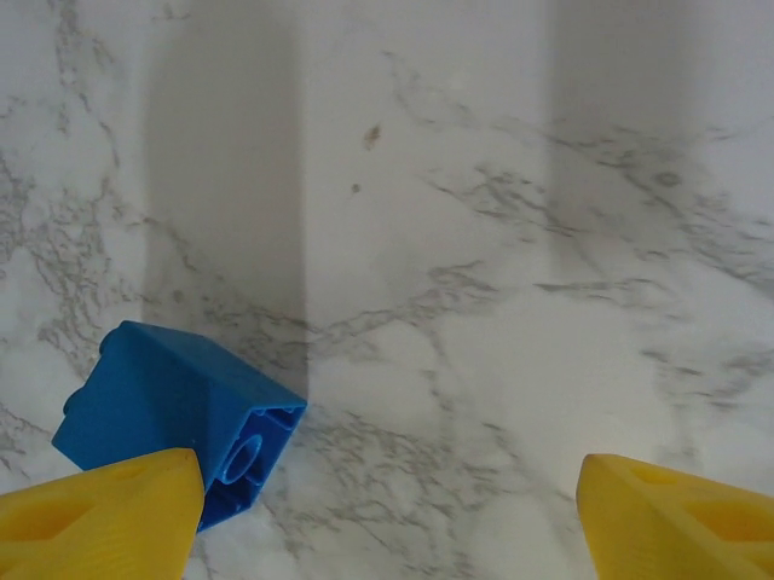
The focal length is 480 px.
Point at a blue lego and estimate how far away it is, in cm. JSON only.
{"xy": [162, 389], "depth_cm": 10.0}
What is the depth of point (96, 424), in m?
0.102
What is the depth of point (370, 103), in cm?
14.0
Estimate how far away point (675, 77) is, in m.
0.122
